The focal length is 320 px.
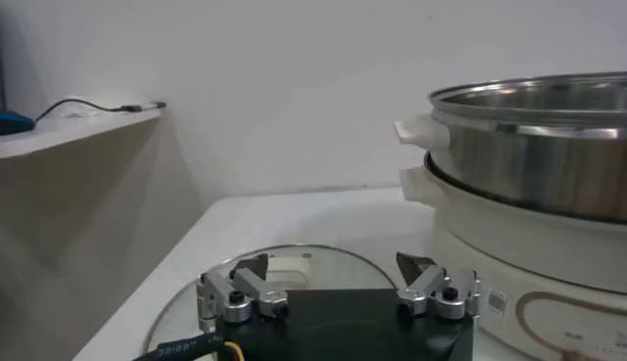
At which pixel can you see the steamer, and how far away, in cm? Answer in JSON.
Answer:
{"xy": [534, 162], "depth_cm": 22.8}

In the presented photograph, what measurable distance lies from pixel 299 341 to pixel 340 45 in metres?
0.577

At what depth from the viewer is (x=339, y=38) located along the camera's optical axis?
60.3 centimetres

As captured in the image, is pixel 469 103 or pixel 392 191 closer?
pixel 469 103

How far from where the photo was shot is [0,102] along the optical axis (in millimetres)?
606

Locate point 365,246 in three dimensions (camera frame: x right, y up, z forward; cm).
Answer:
(7.4, -9.4, 48.3)

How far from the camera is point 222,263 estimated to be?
1.571 ft

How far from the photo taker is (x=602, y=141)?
198 mm

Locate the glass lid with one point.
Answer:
(187, 305)

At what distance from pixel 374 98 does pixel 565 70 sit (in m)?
0.353

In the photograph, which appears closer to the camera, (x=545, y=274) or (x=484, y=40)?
(x=545, y=274)

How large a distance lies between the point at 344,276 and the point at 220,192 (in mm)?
411

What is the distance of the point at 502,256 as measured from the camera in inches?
10.74

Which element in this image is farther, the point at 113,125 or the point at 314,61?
the point at 314,61

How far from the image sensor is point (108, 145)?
70.2 cm

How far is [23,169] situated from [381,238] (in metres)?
0.820

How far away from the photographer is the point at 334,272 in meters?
0.427

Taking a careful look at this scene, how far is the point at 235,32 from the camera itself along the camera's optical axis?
0.611 m

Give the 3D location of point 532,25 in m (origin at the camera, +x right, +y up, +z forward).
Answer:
(0.387, 0.282, 0.571)
